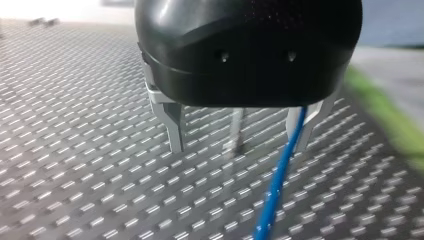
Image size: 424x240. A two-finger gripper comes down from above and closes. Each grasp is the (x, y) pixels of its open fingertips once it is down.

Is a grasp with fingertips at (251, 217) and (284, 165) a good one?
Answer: Yes

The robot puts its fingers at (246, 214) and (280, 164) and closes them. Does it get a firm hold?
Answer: No

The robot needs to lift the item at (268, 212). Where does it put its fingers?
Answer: [[260, 223], [287, 165]]

